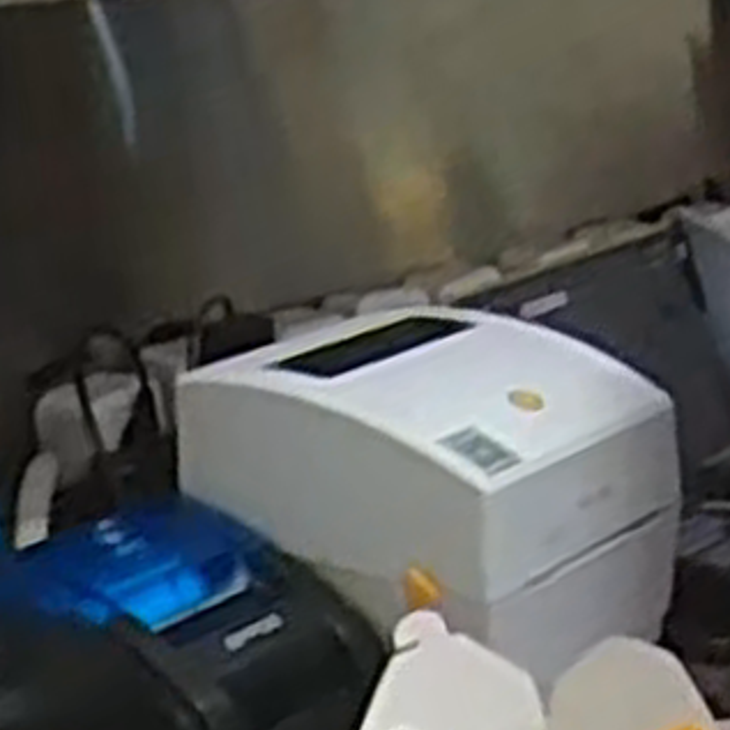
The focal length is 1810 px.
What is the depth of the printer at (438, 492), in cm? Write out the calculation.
Edges: (176, 378), (678, 549)
Actual span ~ 28.0 cm
Span in pixels = sqrt((678 - 176)**2 + (549 - 378)**2) = 530 px
Depth = focal length * actual span / span in pixels = 1810 * 28.0 / 530 = 95.6 cm
